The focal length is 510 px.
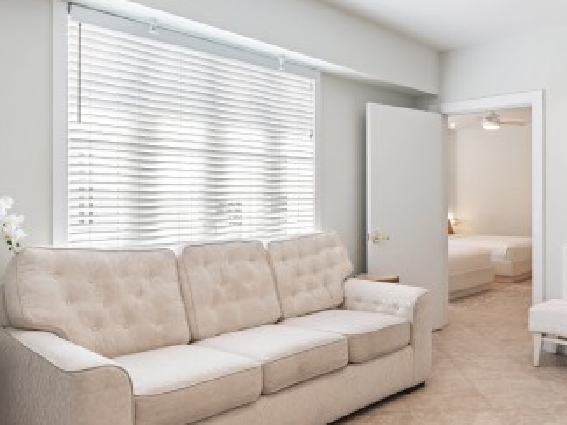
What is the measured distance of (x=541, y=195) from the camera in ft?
13.6

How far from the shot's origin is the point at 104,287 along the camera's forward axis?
2756mm

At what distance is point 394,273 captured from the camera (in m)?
4.53

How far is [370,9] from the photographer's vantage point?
396cm

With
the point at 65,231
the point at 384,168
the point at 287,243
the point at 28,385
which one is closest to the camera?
the point at 28,385

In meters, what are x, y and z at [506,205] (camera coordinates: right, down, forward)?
(4.07, -0.13, 8.78)

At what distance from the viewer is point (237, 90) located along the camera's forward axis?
375 cm

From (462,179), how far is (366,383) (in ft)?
23.9

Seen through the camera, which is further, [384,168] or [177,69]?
[384,168]

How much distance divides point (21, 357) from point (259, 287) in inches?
54.4

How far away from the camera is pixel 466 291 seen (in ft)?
21.3

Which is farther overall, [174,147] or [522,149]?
[522,149]

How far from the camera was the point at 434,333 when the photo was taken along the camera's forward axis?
4.75m

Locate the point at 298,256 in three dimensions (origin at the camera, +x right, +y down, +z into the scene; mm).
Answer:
(126, 313, 3644)

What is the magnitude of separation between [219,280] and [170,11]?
1.57 m

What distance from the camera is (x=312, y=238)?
3.82 metres

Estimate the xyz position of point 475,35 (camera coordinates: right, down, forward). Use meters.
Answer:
(1.73, -1.59, 4.41)

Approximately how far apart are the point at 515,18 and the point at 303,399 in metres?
3.37

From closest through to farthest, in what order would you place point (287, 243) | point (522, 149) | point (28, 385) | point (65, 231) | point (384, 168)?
1. point (28, 385)
2. point (65, 231)
3. point (287, 243)
4. point (384, 168)
5. point (522, 149)

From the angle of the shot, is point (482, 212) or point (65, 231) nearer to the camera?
point (65, 231)

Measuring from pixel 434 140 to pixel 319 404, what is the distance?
3062 millimetres

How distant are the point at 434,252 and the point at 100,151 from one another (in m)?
3.15

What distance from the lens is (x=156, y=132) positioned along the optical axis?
3.32 m
